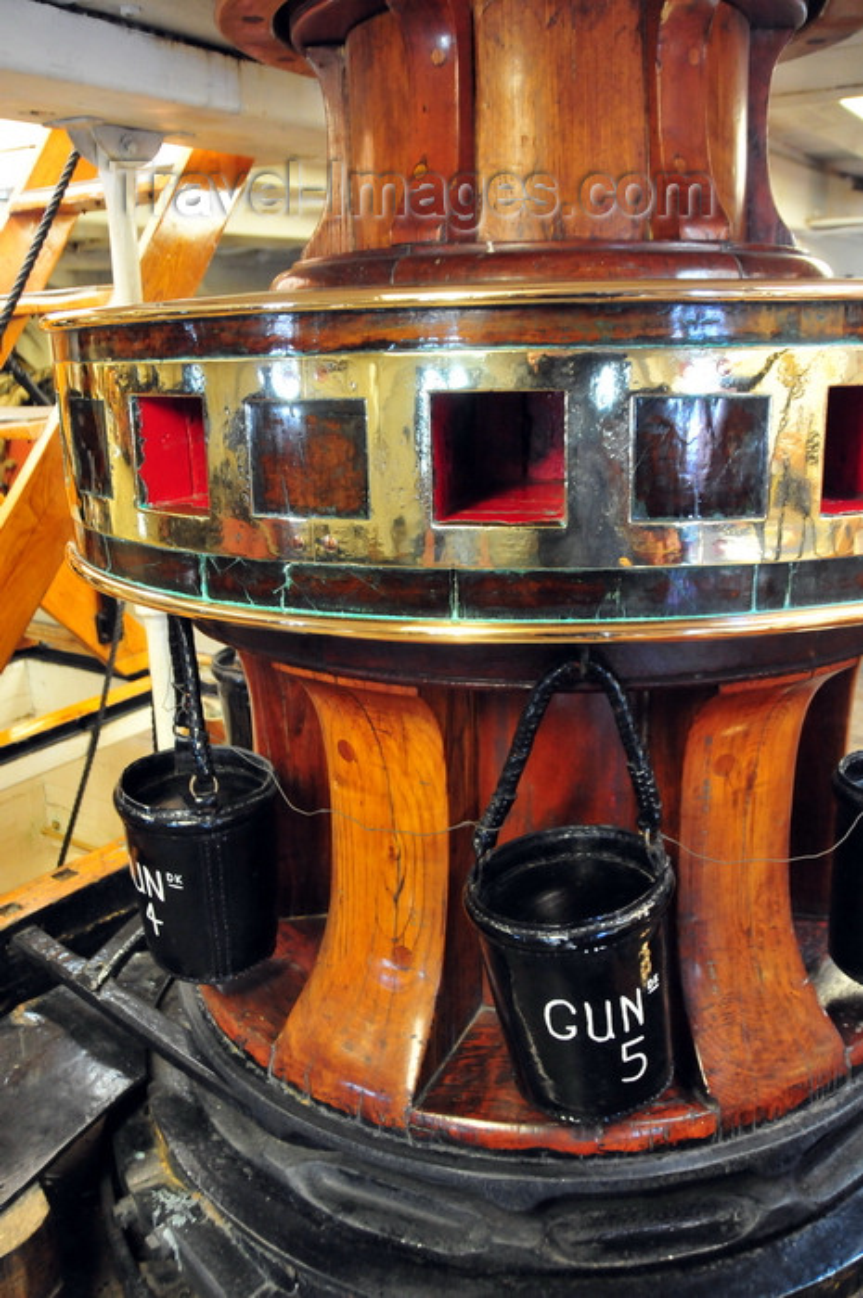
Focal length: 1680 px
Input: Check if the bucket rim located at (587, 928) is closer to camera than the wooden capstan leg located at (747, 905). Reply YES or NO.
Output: YES
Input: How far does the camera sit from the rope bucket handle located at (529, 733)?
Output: It's about 199.0 cm away.
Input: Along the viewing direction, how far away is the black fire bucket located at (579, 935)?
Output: I'd estimate 190.2 cm.
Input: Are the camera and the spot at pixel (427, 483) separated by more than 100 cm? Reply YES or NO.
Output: YES
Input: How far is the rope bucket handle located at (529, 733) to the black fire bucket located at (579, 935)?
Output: Straight line: 24.7 cm.
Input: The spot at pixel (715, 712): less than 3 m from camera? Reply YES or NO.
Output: YES
